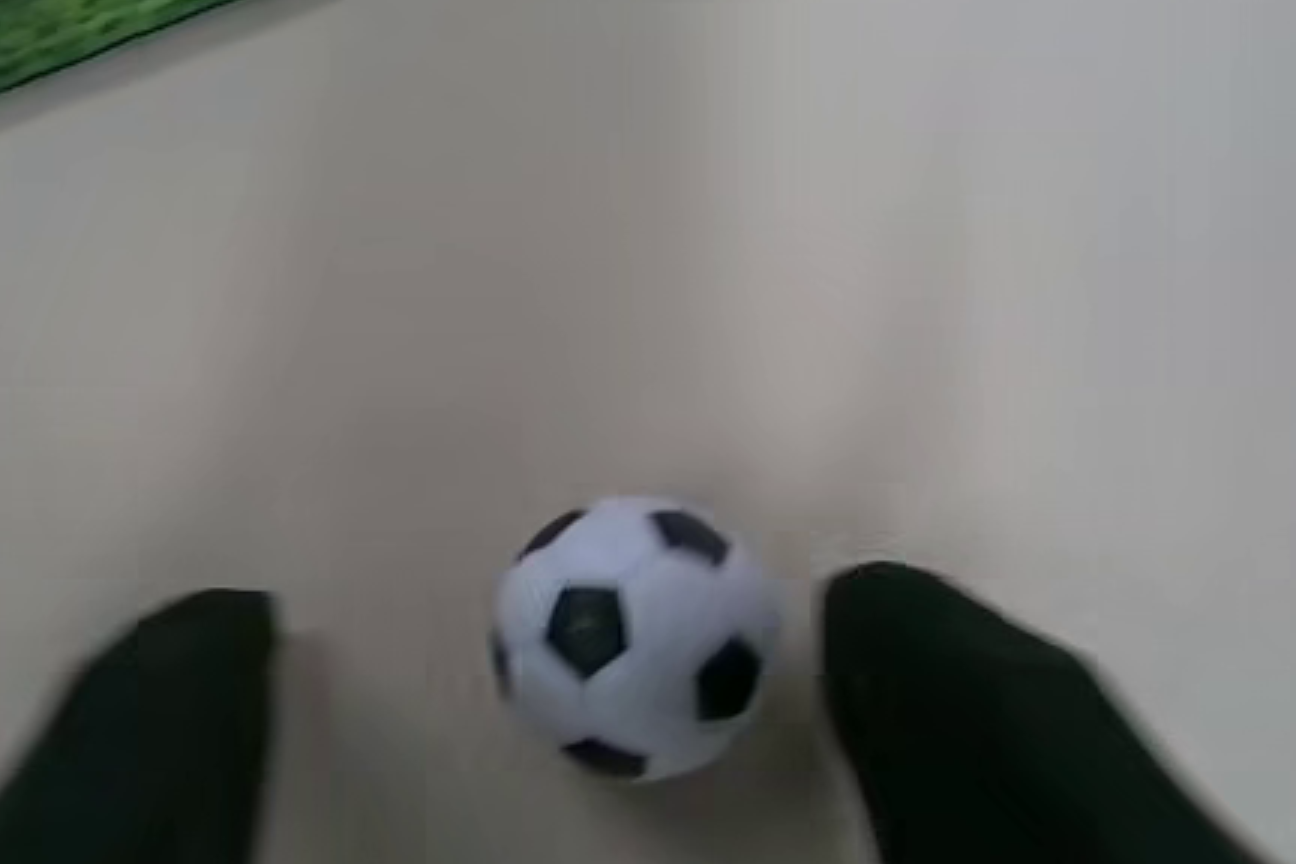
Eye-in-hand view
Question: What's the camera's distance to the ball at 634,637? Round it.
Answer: About 9 cm.

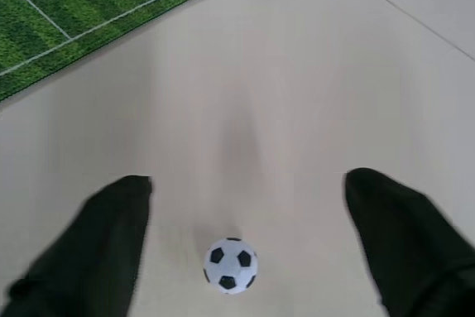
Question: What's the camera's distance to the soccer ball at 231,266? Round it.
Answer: About 14 cm.

